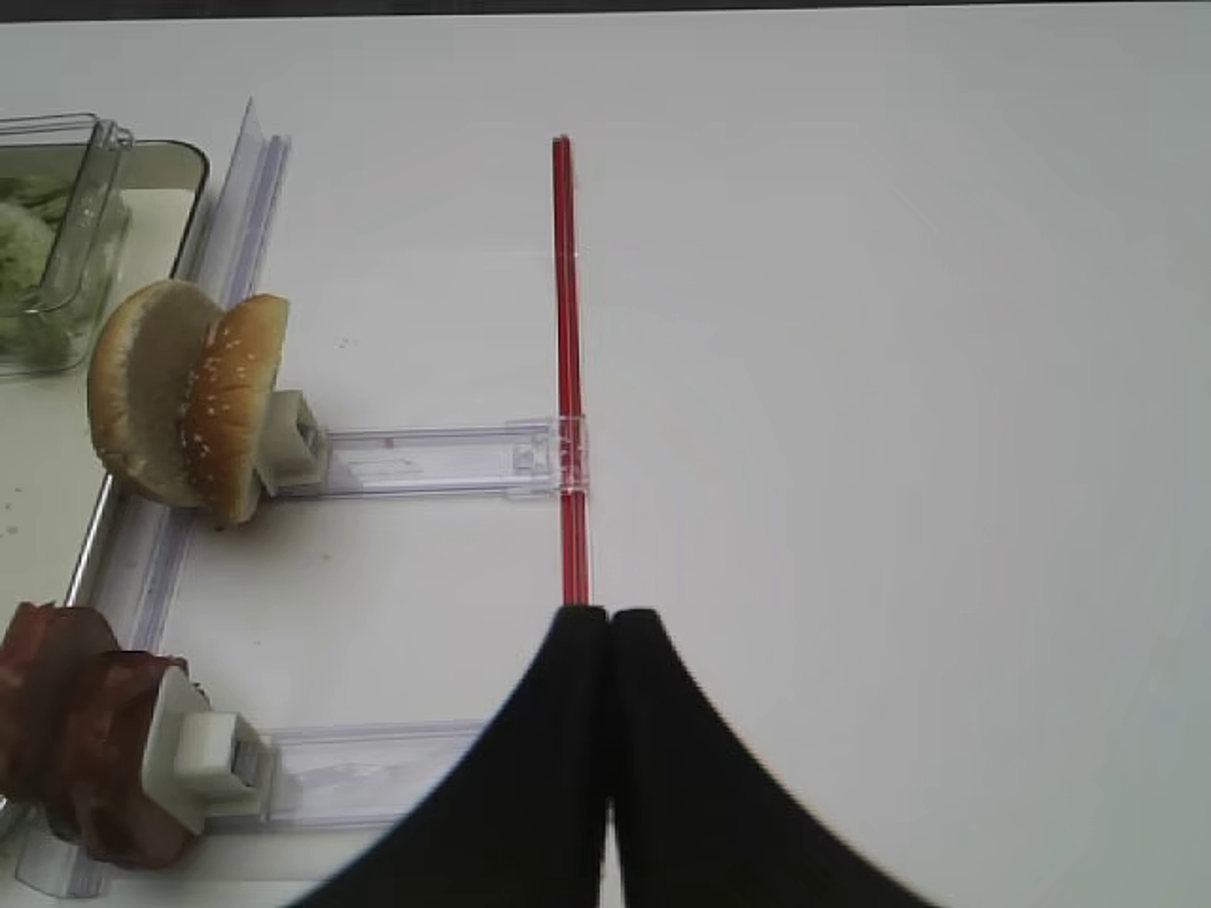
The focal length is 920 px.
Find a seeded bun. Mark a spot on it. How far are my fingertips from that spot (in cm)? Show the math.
Where the fingertips would meet: pixel (609, 680), depth ~ 11.9 cm
Seeded bun: pixel (233, 377), depth ~ 32.9 cm
Ahead = object depth - fingertip depth = 32.9 - 11.9 = 21.0 cm
Right of the fingertips ~ -13.3 cm
Down from the fingertips ~ -5.0 cm
Straight-line distance = sqrt(ahead**2 + right**2 + down**2) = sqrt(21.0**2 + (-13.3)**2 + (-5.0)**2) = 25.4 cm
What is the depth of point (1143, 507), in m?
0.399
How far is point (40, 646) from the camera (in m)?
0.281
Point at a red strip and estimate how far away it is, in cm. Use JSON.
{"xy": [574, 509], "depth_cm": 39.5}
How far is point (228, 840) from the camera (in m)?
0.316
